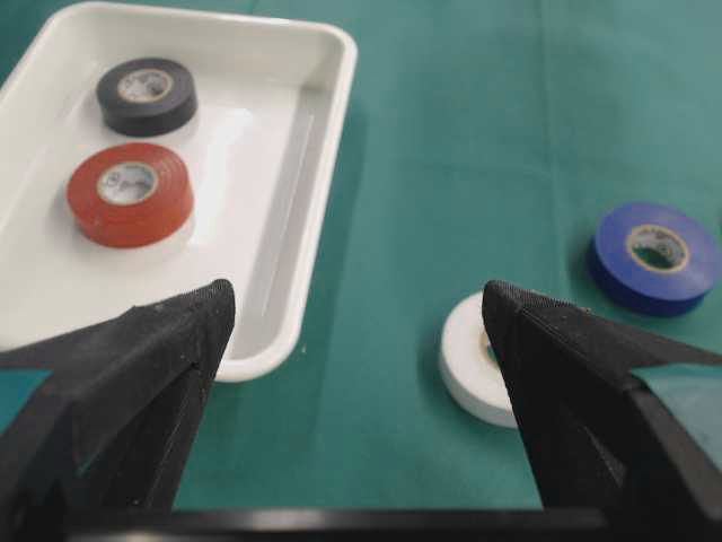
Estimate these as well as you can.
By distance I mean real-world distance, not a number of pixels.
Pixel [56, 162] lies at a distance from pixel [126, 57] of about 10.6 centimeters.
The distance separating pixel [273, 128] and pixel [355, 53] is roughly 7.6 centimeters.
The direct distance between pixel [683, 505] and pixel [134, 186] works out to 40.4 centimeters.
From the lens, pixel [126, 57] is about 53.0 centimeters away.
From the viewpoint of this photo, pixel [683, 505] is 8.6 centimeters away.
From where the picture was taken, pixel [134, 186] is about 44.3 centimeters away.
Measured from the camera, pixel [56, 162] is 47.4 centimeters away.
